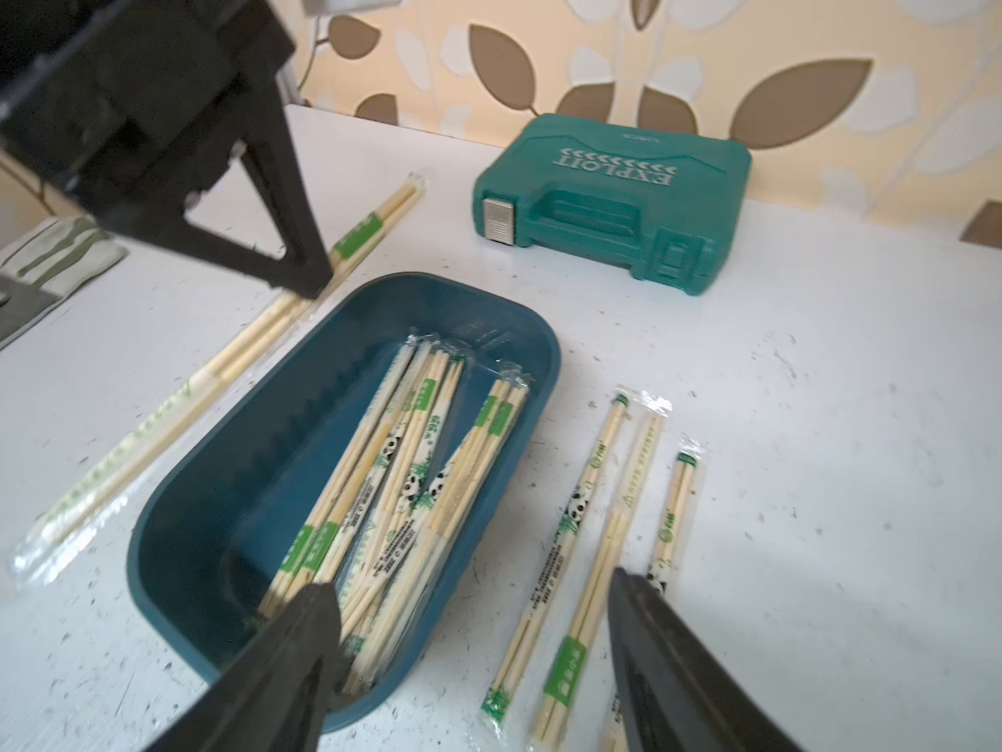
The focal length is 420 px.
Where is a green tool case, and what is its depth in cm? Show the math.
Location: (610, 195)
Endpoints: (495, 159), (736, 224)
Apparent span = √((736 - 495)² + (224 - 159)²) = 250 px
True span ≈ 24.0 cm
Distance from the camera = focal length × true span / apparent span = 420 × 24.0 / 250 = 40.3 cm
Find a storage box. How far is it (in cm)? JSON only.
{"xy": [167, 521], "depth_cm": 22.8}
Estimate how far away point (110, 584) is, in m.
0.26
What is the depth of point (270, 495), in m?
0.29
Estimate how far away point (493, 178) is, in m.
0.43
